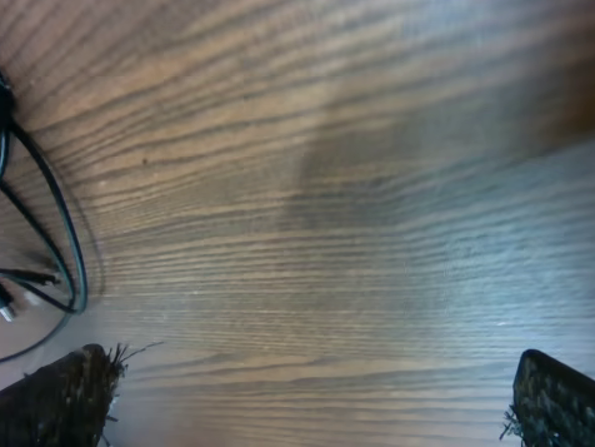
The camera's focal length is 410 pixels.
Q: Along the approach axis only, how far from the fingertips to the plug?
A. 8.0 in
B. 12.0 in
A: A
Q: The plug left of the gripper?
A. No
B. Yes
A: B
